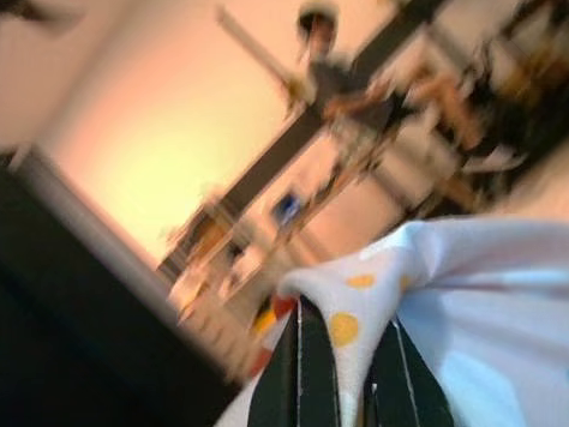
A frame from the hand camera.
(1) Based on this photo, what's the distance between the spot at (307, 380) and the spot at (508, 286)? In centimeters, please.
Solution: 6.7cm
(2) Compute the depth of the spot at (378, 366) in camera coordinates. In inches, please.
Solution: 3.0in
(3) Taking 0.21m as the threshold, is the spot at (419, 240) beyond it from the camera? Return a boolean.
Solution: false
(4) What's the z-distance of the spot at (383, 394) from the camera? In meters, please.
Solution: 0.071m
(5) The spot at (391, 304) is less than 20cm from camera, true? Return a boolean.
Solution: true
